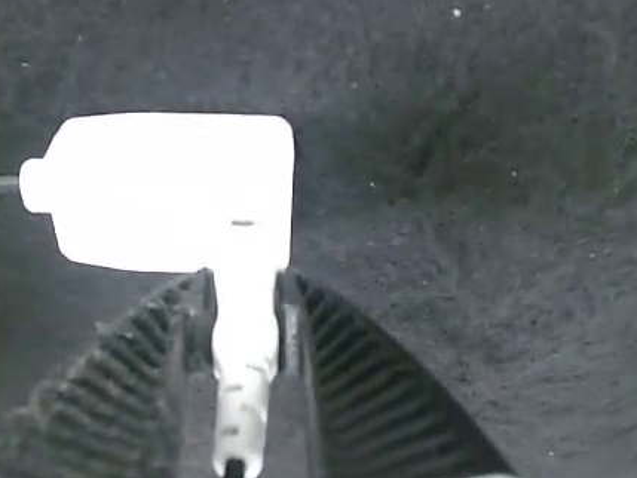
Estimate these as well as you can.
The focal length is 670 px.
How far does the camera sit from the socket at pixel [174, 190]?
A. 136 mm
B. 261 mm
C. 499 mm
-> A
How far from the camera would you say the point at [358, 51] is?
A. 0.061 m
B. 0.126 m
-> B
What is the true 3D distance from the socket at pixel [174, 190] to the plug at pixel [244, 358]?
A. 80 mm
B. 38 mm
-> B
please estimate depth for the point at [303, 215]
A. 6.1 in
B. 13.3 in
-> A
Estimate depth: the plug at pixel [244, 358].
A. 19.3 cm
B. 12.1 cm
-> B
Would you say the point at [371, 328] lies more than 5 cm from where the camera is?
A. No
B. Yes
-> B
